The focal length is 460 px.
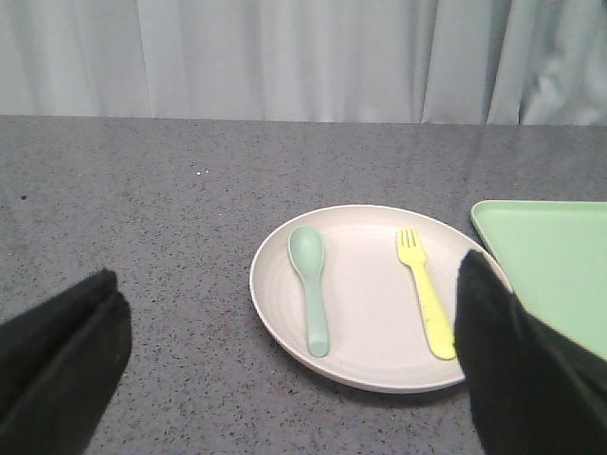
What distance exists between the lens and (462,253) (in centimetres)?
45.3

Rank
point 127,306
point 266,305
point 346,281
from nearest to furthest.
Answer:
point 127,306
point 266,305
point 346,281

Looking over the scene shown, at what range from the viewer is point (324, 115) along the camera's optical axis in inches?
30.46

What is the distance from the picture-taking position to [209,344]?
0.377 metres

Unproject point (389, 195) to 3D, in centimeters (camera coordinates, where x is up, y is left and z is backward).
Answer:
(1.3, -10.6, -57.8)

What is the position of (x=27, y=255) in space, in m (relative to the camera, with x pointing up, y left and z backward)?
(-0.048, 0.274, -0.464)

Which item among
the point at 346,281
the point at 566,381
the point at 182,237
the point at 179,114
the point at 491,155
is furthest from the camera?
the point at 179,114

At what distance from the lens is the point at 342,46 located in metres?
0.717

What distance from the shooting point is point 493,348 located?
0.086 meters

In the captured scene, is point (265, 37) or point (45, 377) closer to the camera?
point (45, 377)

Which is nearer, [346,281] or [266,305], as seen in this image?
[266,305]

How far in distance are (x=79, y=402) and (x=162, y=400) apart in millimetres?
283

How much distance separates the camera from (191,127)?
0.739 metres

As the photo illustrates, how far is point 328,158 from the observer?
661 millimetres

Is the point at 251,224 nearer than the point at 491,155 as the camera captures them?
Yes

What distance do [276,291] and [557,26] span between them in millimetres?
610

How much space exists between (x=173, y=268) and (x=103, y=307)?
382 mm

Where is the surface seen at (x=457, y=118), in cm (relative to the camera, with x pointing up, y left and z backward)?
(14.8, -25.6, -78.0)

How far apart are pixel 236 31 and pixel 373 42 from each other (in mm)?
207

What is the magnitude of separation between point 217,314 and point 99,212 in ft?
0.721

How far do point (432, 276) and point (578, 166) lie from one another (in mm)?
360

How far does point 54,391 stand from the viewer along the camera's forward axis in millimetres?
72

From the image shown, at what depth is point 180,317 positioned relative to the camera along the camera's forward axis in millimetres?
401
